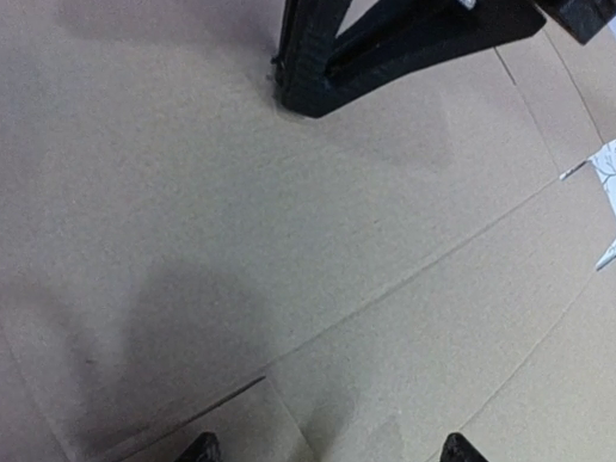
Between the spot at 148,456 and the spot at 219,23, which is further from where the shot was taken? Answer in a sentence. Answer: I'd go with the spot at 219,23.
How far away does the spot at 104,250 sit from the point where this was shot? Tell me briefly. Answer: Approximately 9.9 cm.
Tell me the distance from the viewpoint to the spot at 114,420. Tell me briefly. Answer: 8.9 cm or so.
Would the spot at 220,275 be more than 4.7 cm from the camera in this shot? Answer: Yes.
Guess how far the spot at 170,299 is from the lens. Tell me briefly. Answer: Maybe 10.3 cm.
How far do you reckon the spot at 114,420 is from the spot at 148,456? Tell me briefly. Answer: 1.3 cm
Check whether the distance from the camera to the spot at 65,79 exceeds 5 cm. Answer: Yes.
